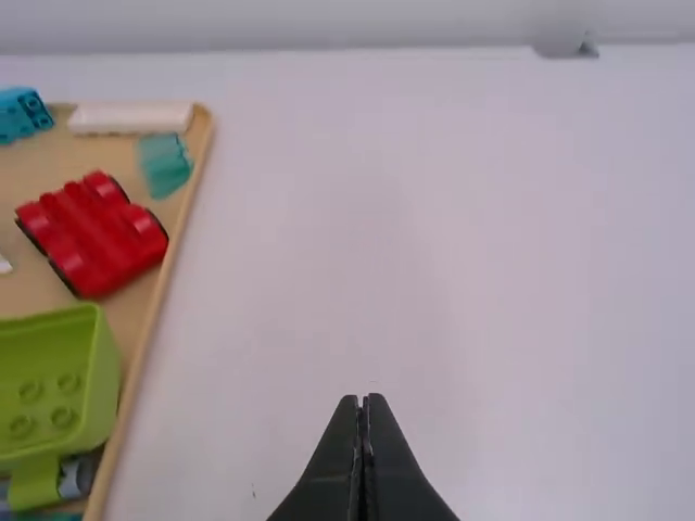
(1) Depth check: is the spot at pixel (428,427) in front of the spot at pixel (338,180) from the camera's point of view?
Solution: Yes
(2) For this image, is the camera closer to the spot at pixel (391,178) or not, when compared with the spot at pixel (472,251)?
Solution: No
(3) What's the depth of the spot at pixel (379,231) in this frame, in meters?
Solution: About 0.287 m
